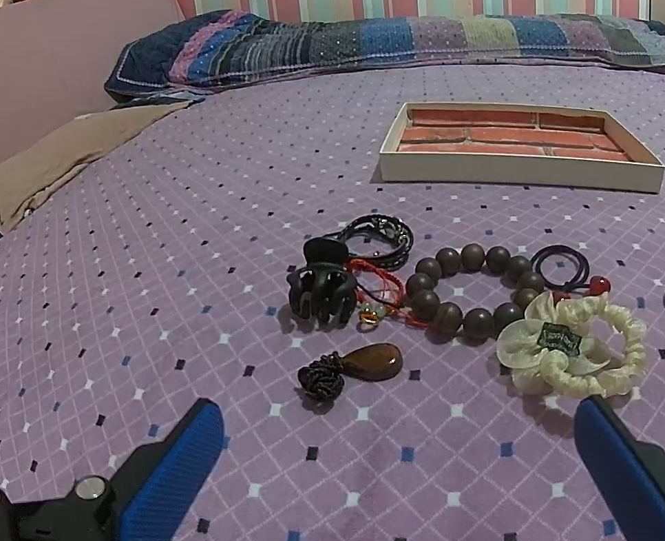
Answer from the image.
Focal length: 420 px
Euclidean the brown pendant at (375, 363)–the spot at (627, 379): 0.144 m.
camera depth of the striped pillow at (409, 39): 1.139 m.
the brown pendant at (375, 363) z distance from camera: 0.246 m.
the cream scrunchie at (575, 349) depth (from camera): 0.208 m.
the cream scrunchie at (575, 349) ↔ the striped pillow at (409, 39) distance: 1.196 m.
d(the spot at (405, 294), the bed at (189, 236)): 0.245 m.
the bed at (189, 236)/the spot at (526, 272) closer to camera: The spot at (526, 272).
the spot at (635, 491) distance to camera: 0.061 m.
